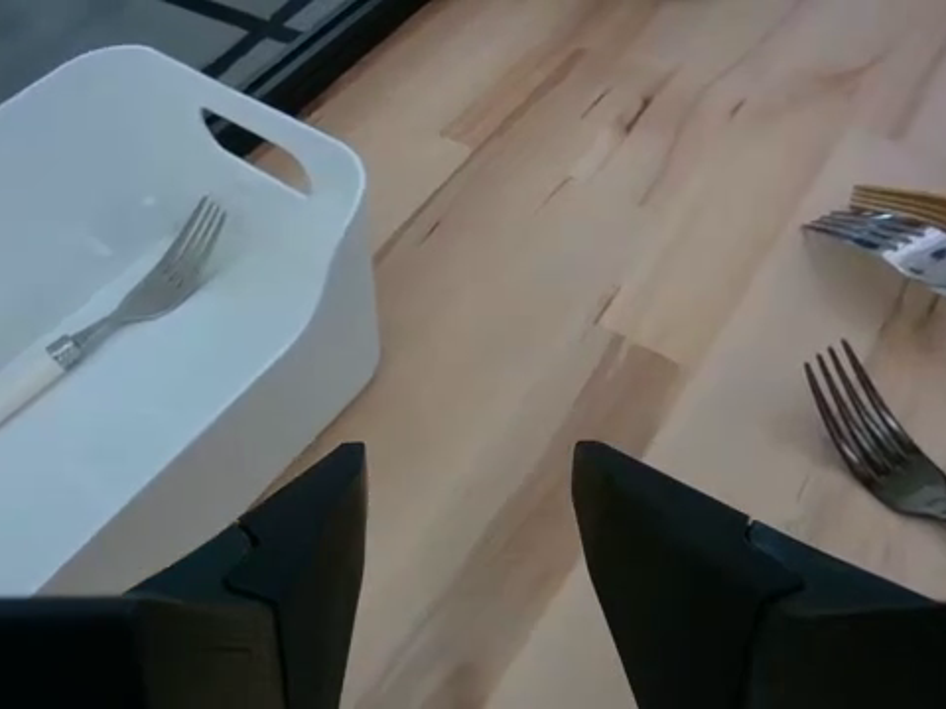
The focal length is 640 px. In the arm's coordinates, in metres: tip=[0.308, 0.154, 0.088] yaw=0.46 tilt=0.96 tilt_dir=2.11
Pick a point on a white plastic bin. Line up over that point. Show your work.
White plastic bin: at (318, 343)
Spot straight below the gripper: (483, 608)
Error right in the image ≈ -0.042 m
Error up in the image ≈ 0.063 m
Image right, in the arm's axes = (cos(yaw), sin(yaw)) = (cos(0.46), sin(0.46)) = (0.896, 0.444)
Image up, in the arm's axes = (-sin(yaw), cos(yaw)) = (-0.444, 0.896)
Move = error right * image right + error up * image up = -0.042 * (0.896, 0.444) + 0.063 * (-0.444, 0.896) = (-0.066, 0.038) m
Goal = tip + move = (0.308, 0.154) + (-0.066, 0.038) = (0.242, 0.192) m
Distance to move = sqrt((-0.066)^2 + 0.038^2) = 0.076 m
Lined up to begin with (within 0.02 m)? 0.076 >= 0.02, so no
